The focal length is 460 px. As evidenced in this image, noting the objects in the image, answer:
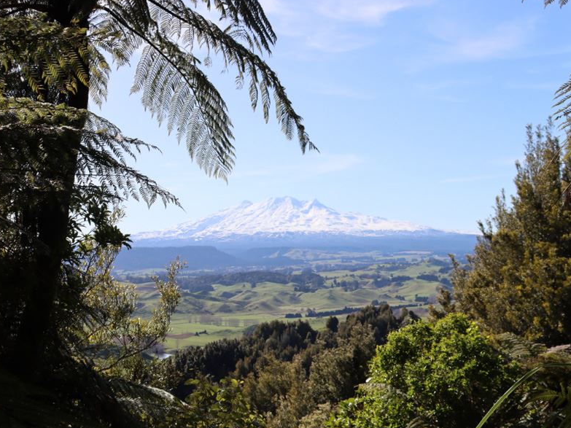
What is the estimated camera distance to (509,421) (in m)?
4.66

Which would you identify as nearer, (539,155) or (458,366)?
(458,366)

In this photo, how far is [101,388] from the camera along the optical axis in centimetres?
245

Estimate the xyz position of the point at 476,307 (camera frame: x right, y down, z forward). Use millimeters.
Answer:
(5600, 2735, 13227)

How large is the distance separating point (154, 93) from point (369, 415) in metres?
4.50

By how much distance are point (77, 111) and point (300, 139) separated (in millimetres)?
1314

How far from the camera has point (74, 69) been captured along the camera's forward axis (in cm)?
251

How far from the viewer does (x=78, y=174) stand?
7.54ft

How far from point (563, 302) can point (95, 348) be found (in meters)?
10.1

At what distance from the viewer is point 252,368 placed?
4308 cm

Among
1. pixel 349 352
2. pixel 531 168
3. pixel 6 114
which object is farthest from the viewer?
pixel 349 352

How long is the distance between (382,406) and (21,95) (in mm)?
4822

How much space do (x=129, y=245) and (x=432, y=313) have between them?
12999 millimetres

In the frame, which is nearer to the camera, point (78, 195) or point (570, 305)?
point (78, 195)

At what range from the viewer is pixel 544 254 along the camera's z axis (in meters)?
11.3

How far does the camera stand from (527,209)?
11948 mm

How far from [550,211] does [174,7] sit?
11.7m

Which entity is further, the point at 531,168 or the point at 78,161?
the point at 531,168

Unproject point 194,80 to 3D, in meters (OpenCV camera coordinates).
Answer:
(-0.59, -0.87, 3.06)

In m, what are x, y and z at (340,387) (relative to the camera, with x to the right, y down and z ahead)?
(2.15, 6.70, 17.70)

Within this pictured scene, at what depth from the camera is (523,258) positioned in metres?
12.0

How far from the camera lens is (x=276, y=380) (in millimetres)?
31000

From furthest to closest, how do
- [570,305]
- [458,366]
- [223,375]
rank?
[223,375] > [570,305] > [458,366]
